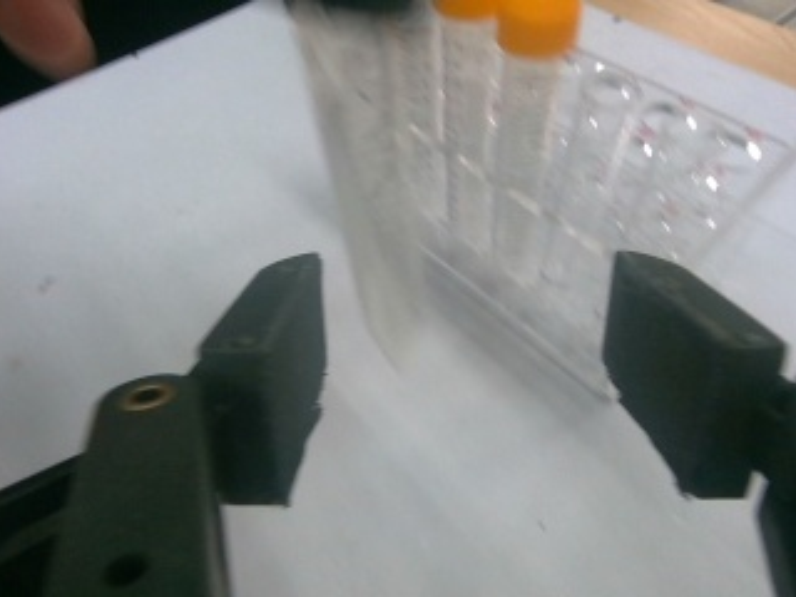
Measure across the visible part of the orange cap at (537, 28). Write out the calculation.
True size ≈ 1.9 cm
Endpoints: (498, 28), (575, 28)
Size in pixels = 575 − 498 = 77 px
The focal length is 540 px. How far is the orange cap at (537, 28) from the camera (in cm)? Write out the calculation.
Depth = focal length × true size / size in pixels = 540 × 1.9 / 77 = 13.3 cm
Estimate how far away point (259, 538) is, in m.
0.18
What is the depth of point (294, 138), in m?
0.30
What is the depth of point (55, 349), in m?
0.22
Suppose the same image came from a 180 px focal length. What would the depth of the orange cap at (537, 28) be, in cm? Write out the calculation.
Depth = focal length × true size / size in pixels = 180 × 1.9 / 77 = 4.4 cm
